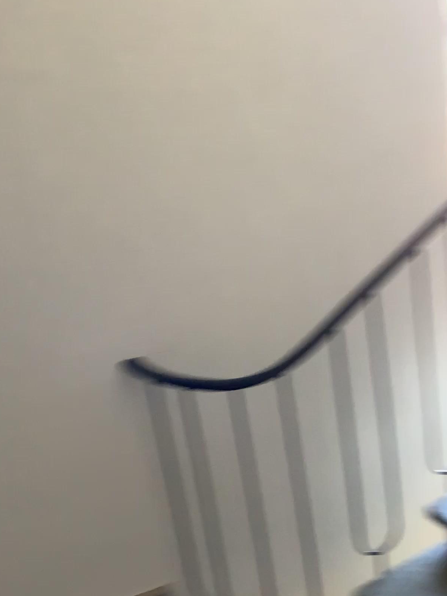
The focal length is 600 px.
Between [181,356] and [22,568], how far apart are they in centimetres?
85

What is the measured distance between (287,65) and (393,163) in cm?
51

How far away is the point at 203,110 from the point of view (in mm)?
1809

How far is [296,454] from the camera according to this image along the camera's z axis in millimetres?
2214

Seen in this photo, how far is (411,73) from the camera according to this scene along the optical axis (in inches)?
78.6

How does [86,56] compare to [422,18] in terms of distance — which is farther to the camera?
[422,18]

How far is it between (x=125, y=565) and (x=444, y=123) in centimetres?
191

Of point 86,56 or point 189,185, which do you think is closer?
point 86,56

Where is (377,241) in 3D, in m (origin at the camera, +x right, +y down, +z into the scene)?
(0.54, -0.20, 2.10)

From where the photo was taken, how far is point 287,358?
204 centimetres

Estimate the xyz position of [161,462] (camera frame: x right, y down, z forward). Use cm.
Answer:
(-21, 55, 203)

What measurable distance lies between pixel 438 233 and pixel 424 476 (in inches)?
38.4

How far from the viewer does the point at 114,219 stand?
1803 millimetres

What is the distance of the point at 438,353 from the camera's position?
2307 millimetres

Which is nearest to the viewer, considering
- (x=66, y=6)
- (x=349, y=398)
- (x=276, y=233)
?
(x=66, y=6)

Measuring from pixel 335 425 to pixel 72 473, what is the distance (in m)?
0.94

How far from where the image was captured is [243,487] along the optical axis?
2.15 m

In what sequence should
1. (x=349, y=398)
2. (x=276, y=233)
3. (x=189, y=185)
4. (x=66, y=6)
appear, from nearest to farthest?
(x=66, y=6), (x=189, y=185), (x=276, y=233), (x=349, y=398)

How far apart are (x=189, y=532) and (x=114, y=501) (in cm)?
31

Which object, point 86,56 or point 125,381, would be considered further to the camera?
point 125,381

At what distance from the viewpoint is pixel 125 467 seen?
6.56 feet

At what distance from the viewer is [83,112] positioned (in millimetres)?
1706

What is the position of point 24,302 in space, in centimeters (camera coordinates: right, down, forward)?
(-59, 1, 178)
